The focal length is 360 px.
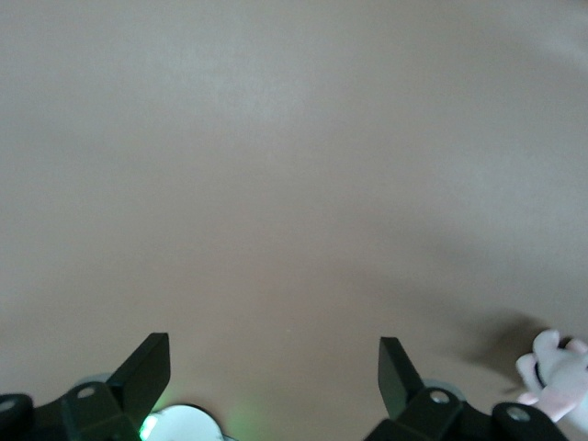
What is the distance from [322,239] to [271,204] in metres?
0.105

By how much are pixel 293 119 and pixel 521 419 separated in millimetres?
530

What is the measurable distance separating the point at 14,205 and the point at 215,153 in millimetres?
405

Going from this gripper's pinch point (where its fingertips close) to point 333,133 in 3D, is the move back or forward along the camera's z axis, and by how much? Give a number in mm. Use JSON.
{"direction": "forward", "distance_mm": 404}

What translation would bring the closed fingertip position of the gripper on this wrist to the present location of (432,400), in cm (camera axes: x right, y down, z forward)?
(5.0, -1.0, -6.0)

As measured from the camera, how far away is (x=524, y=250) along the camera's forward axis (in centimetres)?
57.3

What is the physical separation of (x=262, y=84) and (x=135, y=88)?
21.5cm

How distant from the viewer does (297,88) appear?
1.839ft

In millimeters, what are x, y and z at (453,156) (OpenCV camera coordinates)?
(246, -106, 556)

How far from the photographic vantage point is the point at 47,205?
2.138ft

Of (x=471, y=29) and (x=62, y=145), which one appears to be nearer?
(x=471, y=29)

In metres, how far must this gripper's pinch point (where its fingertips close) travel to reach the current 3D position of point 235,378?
0.578

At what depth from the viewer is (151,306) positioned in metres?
0.671

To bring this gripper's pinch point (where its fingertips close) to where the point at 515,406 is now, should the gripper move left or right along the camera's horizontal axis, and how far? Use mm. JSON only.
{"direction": "right", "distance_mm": 72}

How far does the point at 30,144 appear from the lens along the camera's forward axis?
0.631m

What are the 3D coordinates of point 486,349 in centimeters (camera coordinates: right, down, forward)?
(33.0, 21.8, 61.5)

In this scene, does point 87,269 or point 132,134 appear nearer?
point 132,134

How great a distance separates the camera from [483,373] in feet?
2.047

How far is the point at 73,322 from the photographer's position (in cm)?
69.8

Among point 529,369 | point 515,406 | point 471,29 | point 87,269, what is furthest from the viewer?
point 87,269

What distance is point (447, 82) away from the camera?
0.534 metres

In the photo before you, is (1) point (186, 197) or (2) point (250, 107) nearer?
(2) point (250, 107)

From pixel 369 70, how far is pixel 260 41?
176 mm

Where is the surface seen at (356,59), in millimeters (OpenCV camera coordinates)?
(92, -253, 542)

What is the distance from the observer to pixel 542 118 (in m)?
0.530

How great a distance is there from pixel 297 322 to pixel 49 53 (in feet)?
2.051

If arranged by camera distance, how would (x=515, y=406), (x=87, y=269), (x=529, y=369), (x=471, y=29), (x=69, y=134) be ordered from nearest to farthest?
(x=515, y=406) → (x=471, y=29) → (x=529, y=369) → (x=69, y=134) → (x=87, y=269)
